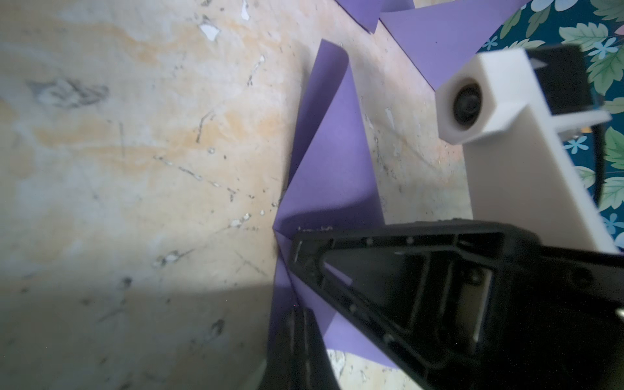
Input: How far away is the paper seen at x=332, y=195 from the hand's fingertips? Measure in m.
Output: About 0.05 m.
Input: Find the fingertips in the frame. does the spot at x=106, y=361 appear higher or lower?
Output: Lower.
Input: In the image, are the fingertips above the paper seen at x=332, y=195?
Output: No.
